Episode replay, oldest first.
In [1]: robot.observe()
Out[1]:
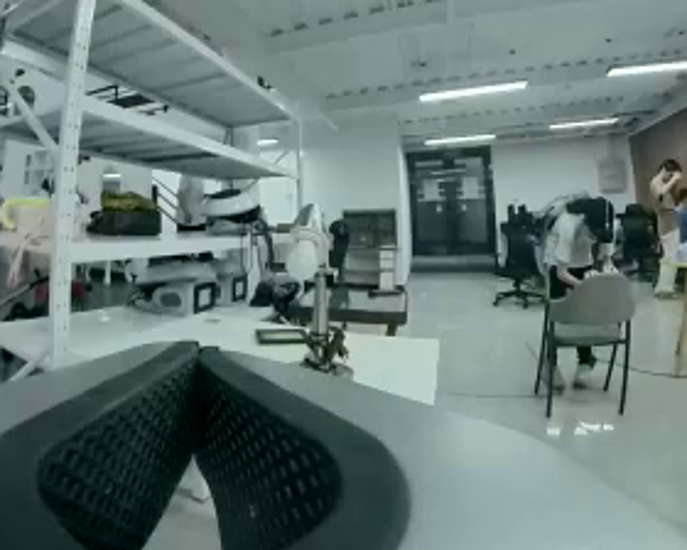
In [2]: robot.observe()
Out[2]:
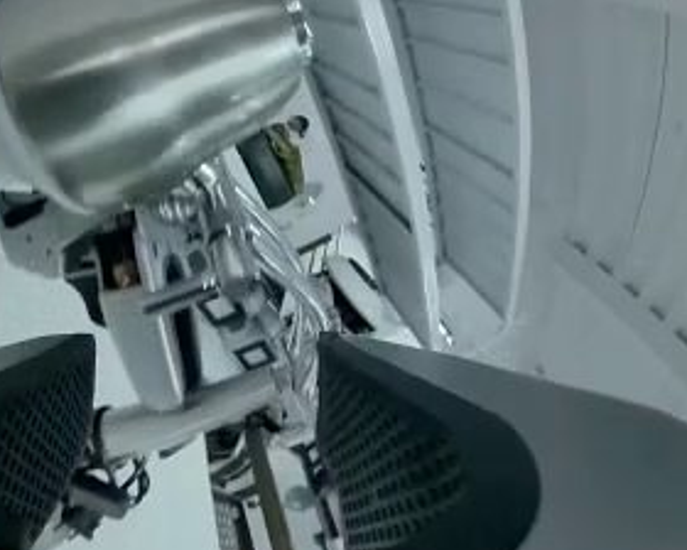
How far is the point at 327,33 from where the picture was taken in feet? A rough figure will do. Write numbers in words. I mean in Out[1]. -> Nine feet
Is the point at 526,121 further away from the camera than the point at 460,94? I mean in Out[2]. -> No
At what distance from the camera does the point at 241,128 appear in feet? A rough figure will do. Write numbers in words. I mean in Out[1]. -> Nine feet
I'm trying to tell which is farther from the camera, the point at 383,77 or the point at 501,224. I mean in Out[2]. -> The point at 501,224
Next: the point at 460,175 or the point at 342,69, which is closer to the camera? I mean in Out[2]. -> The point at 342,69
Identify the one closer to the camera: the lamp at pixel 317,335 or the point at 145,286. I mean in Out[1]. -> The lamp at pixel 317,335
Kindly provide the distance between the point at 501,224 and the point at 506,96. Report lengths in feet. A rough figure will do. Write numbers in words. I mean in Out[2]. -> Two feet
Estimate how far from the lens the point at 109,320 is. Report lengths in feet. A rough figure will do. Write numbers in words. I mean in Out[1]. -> Four feet
